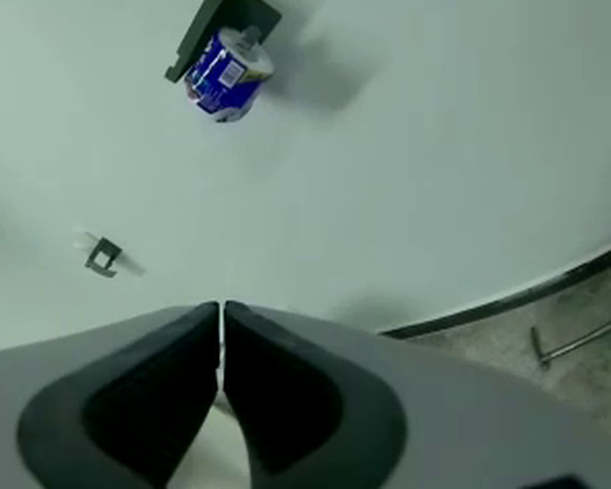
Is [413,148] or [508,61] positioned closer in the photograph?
[508,61]

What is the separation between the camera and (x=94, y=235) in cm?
111.9

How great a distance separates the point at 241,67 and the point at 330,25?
163mm

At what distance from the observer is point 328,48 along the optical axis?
0.421 m

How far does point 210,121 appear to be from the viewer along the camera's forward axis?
0.564m

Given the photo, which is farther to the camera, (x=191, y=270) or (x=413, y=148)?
(x=191, y=270)

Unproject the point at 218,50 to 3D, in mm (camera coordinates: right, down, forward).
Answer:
(-102, -241, 331)

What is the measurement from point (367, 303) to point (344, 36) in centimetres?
82.3

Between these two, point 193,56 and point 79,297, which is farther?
point 79,297

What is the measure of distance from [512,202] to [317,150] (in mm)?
418

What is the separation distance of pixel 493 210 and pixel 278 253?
0.545 metres

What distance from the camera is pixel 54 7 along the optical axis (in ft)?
1.187

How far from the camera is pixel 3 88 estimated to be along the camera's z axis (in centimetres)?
54.8

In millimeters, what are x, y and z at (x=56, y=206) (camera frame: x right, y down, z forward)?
(-989, -99, 1014)

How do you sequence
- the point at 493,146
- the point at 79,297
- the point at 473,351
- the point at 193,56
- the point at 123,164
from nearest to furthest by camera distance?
the point at 193,56 → the point at 493,146 → the point at 123,164 → the point at 473,351 → the point at 79,297

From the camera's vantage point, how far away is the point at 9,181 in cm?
96.9

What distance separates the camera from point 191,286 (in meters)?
1.249

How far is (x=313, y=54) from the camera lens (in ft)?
1.414

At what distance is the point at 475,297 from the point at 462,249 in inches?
9.86

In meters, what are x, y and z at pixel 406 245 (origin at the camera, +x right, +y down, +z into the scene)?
(0.243, 0.008, 0.783)

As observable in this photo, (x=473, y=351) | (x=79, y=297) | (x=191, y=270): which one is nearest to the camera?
(x=473, y=351)

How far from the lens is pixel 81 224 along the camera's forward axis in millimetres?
1076

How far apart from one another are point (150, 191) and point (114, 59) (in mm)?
402
